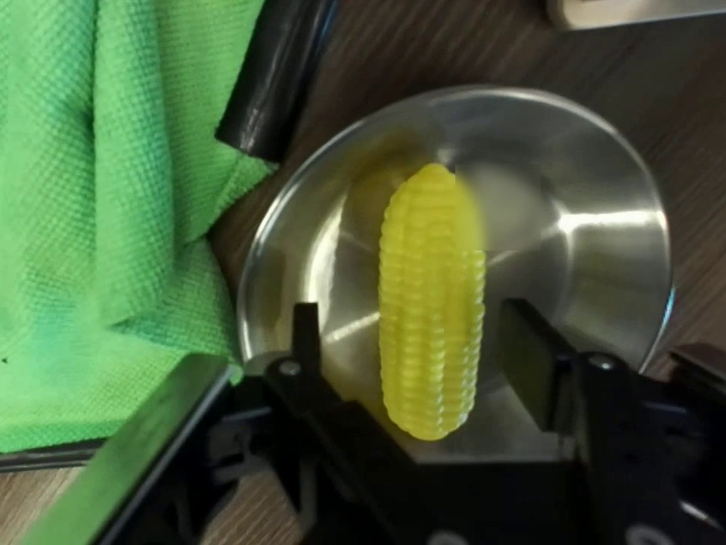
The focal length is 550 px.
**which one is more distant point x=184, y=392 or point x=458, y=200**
point x=458, y=200

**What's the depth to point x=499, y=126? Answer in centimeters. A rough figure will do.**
17

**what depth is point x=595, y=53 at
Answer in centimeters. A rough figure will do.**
18

